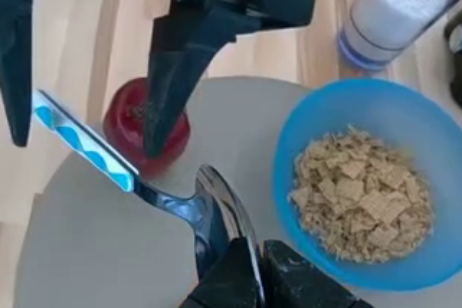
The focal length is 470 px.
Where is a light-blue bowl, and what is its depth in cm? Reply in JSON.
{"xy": [377, 105], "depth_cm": 40.3}
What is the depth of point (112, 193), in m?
0.388
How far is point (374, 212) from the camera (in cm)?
38.3
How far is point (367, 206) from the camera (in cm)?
38.4
